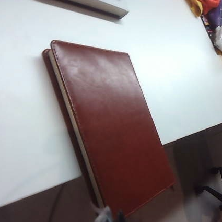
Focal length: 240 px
How far apart are the fingertips and the red book located at <115, 128>, in meters?

Something like 0.206 metres.

